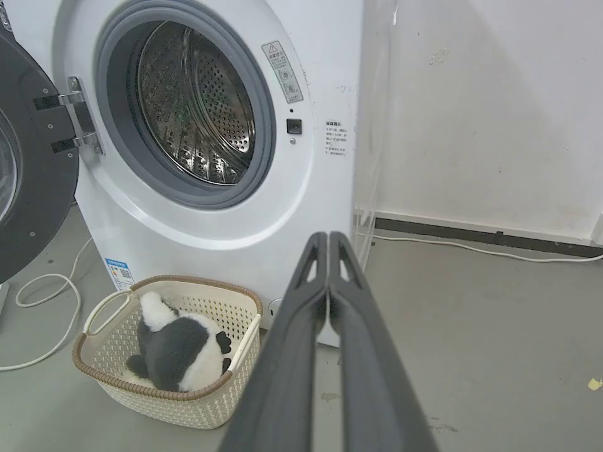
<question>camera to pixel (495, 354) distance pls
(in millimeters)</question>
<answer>644 mm</answer>
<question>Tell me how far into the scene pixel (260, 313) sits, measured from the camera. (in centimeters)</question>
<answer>57.5 cm</answer>
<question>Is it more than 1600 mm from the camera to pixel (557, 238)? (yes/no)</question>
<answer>no</answer>
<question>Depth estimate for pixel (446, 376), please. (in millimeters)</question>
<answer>611 mm</answer>
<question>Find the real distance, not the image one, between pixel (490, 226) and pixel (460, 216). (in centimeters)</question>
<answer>9.8 cm</answer>
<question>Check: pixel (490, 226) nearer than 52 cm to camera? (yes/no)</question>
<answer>no</answer>
